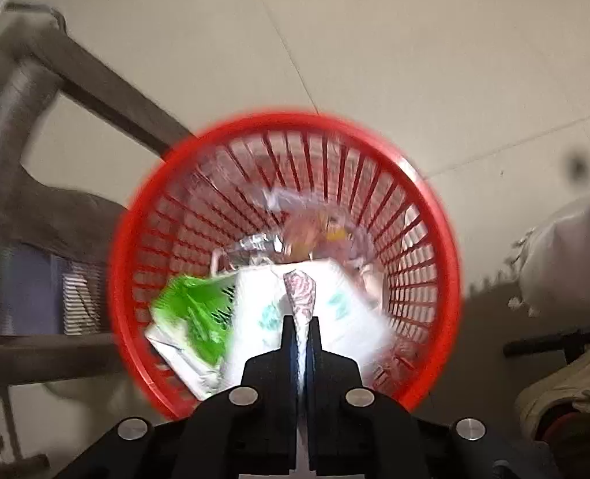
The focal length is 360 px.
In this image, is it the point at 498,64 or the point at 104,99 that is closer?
the point at 104,99

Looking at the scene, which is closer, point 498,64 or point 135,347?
point 135,347

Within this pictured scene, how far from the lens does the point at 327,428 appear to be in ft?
0.23

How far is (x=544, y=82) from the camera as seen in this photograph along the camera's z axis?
1.650 ft

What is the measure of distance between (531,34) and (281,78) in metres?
0.54

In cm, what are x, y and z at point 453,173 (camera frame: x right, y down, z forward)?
(26.2, -10.9, 53.9)

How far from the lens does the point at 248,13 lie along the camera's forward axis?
0.67 meters

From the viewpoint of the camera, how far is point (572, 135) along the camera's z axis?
482 mm

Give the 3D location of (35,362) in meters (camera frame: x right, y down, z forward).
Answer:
(-0.160, 0.076, 0.166)

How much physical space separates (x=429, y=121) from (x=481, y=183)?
139mm

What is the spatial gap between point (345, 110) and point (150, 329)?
53.3 centimetres

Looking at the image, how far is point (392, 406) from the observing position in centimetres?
7.2

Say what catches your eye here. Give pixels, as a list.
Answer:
- white paper wrapper [328, 306]

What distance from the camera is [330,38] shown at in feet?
2.03

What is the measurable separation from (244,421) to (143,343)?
0.12 metres

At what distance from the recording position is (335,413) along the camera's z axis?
0.246ft

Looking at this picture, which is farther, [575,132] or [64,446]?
[64,446]

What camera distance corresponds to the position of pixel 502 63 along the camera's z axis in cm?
52.8
